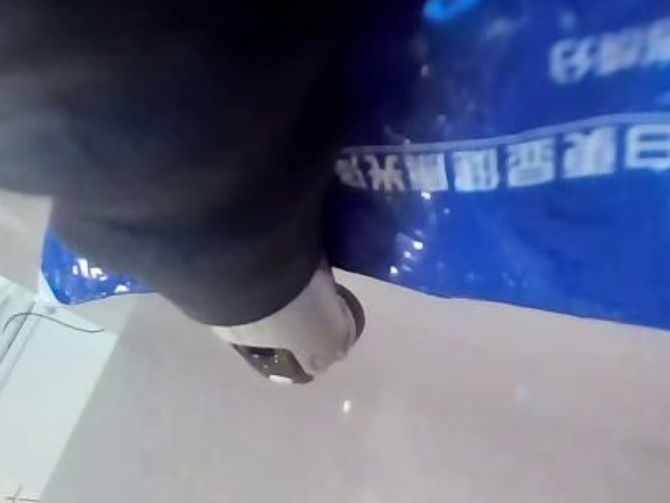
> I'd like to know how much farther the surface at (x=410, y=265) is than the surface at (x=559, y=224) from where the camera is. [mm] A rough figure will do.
20
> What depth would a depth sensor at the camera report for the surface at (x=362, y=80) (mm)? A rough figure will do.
76
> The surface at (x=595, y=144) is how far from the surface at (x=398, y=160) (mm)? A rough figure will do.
29
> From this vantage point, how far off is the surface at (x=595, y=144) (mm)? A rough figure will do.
63
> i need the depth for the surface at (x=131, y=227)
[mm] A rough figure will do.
74
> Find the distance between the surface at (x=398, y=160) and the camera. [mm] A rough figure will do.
82
